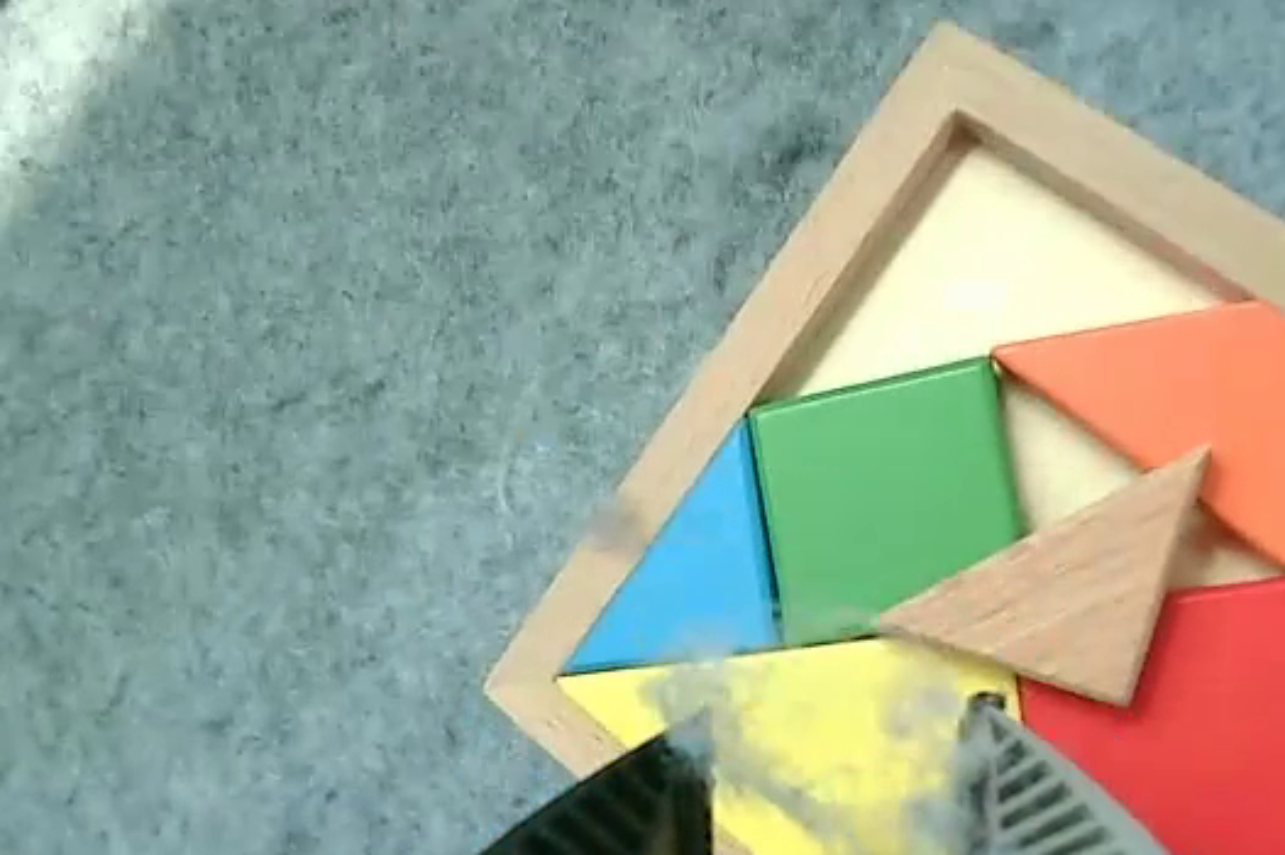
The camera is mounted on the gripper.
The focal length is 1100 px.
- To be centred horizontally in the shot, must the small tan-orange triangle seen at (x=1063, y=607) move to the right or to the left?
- Left
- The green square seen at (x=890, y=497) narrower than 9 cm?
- Yes
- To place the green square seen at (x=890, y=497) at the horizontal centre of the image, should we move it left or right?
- Left
